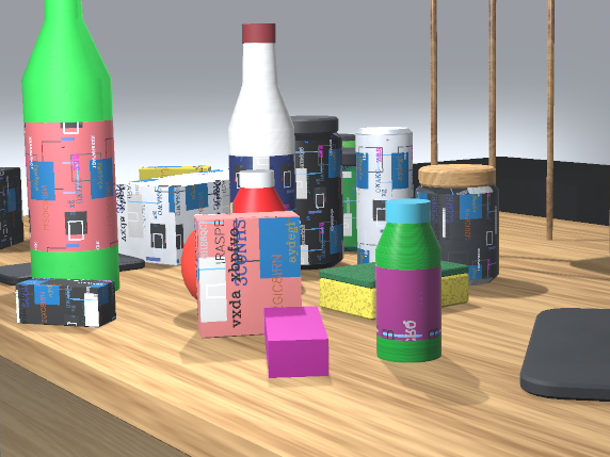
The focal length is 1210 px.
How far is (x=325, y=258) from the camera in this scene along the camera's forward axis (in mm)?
1156

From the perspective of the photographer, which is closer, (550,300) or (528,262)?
(550,300)

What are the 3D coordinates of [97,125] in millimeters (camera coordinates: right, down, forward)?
(-176, -88, 1036)

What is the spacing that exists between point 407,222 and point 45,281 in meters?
0.31

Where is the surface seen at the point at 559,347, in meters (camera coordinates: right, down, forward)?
(0.166, 0.078, 0.789)

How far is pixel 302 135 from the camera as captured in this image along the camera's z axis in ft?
3.73

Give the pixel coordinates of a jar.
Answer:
(464,215)

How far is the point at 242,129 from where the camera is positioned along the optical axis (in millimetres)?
1073

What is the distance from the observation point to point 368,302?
0.93 metres

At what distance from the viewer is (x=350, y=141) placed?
1.40 metres

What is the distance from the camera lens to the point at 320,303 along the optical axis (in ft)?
3.21

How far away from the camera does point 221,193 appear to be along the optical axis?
1.25m

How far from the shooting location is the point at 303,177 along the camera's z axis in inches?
44.84

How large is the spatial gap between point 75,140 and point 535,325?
0.42m

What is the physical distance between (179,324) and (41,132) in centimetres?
22.2

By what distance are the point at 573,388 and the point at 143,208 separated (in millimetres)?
609

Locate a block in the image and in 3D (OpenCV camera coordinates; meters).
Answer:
[295, 342], at (-0.006, 0.072, 0.766)
